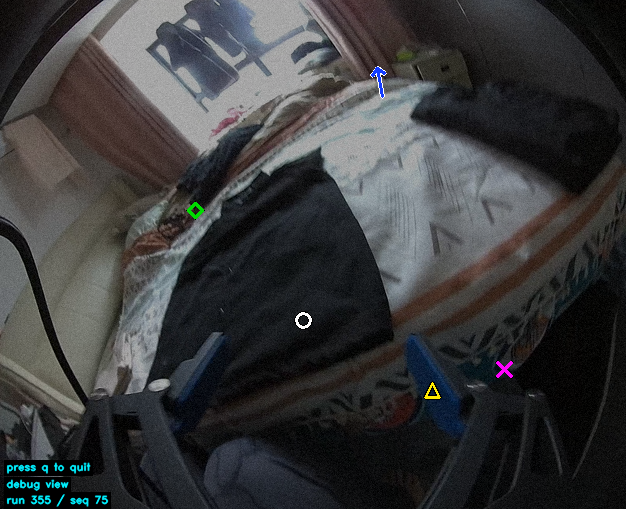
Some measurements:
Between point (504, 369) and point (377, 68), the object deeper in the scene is point (377, 68).
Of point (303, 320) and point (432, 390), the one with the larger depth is point (303, 320).
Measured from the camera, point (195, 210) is 1043 mm away.
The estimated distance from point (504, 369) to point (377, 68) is 1751 mm.
